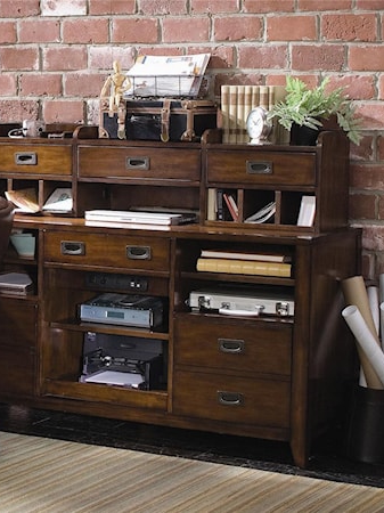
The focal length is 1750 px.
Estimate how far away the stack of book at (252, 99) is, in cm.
648.3
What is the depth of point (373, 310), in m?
6.326
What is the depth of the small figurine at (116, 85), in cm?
673.0
